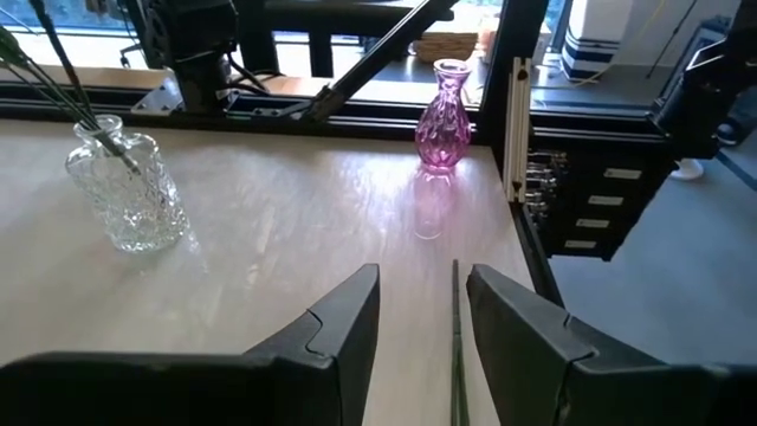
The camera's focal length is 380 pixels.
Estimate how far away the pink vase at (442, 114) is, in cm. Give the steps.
Actual span ~ 11.3 cm
Endpoints: (442, 59), (442, 167)
Span in pixels = 167 - 59 = 108 px
Depth = focal length * actual span / span in pixels = 380 * 11.3 / 108 = 39.8 cm
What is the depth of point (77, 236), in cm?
34.3
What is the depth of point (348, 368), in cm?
6.9
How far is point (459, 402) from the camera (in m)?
0.249
